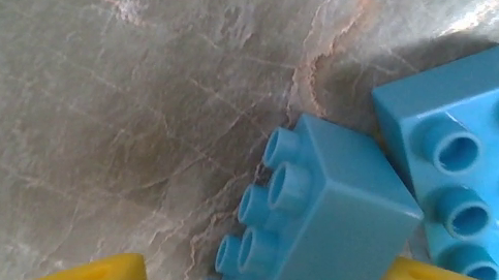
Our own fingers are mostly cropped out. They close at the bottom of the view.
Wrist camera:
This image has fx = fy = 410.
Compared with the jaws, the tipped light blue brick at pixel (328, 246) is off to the right.
